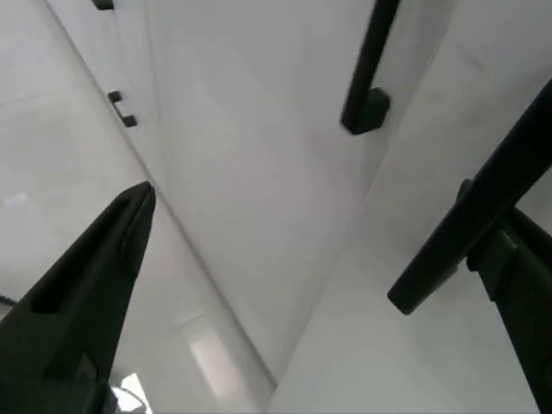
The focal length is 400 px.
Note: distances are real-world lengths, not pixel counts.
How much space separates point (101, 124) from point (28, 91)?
0.811ft

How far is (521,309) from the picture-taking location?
8.9 centimetres

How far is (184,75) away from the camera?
426mm

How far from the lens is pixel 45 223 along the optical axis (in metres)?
0.815

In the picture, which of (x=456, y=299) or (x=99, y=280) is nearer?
(x=99, y=280)

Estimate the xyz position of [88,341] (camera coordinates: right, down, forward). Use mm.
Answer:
(-40, 29, 84)

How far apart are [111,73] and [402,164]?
75.0 cm

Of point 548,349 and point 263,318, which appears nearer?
point 548,349

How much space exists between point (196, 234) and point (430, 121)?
523mm

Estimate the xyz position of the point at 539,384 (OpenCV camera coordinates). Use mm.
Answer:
(55, 37, 82)

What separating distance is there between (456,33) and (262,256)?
0.992 feet

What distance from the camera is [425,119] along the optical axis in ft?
0.566

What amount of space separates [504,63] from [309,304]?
0.261 m

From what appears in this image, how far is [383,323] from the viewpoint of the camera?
253 millimetres

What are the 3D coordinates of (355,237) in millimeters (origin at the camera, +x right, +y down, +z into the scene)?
(49, 20, 246)

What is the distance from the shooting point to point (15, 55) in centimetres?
111.0

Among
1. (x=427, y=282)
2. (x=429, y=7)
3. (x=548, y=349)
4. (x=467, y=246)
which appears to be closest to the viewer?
(x=548, y=349)

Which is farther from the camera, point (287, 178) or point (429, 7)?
point (287, 178)

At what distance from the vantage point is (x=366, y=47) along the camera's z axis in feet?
0.537

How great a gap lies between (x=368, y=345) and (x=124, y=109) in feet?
2.339

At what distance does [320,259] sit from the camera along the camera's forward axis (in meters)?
0.303

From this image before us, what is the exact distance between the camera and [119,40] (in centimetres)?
63.4

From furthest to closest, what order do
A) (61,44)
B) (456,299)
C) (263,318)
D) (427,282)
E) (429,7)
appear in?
(61,44)
(263,318)
(456,299)
(429,7)
(427,282)
